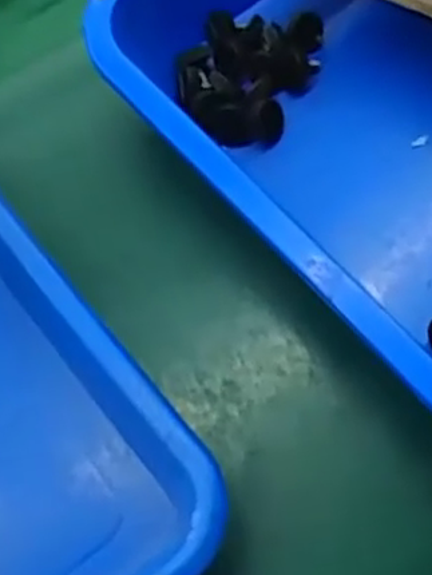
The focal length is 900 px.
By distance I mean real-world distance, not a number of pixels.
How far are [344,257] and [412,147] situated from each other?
5.7 cm

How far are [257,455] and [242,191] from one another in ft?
0.315

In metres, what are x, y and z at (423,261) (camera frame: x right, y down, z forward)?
(0.082, -0.010, 0.353)

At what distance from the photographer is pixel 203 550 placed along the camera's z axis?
0.294 m

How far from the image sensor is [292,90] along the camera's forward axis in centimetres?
39.2

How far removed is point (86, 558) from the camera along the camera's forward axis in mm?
320

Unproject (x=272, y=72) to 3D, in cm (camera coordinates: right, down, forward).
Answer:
(2.4, -9.1, 38.2)

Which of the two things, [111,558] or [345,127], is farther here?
[345,127]

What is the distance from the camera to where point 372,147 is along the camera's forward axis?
0.378m

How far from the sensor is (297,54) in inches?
15.03

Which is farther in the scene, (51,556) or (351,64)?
(351,64)

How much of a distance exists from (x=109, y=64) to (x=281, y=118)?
7.4cm

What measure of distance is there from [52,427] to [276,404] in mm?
84

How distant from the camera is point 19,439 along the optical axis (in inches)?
13.57

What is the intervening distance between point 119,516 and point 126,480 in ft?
0.042

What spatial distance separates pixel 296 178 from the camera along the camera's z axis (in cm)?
37.6

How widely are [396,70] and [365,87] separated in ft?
0.050

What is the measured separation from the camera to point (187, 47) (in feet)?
1.313

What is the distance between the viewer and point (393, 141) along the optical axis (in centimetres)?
37.6

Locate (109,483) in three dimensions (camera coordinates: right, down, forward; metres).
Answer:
(-0.038, 0.071, 0.330)
